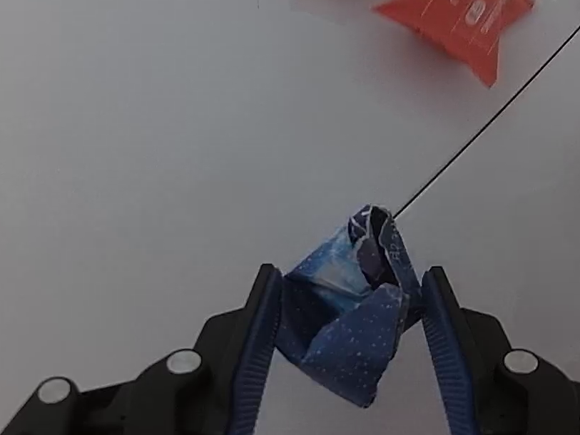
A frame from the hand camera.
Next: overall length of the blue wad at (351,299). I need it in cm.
4.9 cm.

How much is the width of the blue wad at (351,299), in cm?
3.4 cm.

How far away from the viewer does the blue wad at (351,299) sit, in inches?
4.5 in.

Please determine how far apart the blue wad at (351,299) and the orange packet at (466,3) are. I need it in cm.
12.6 cm.

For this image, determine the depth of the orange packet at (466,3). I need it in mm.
166 mm.

